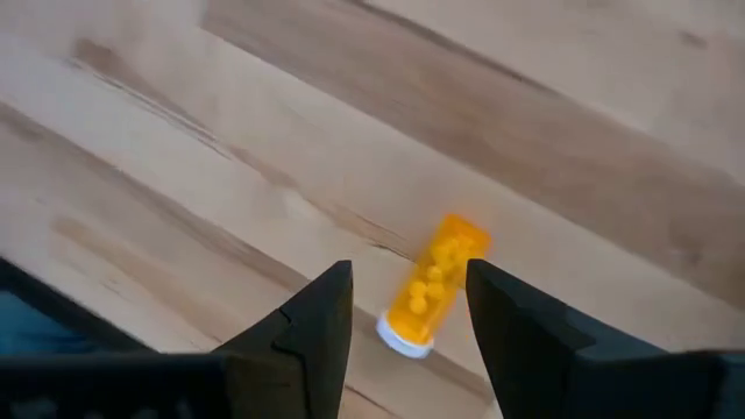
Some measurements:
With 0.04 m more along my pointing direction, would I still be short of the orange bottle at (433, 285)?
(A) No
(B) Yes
(B)
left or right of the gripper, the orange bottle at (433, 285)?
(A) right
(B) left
(A)
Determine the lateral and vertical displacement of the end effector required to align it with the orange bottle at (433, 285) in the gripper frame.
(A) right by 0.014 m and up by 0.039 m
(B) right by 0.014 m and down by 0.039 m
(B)
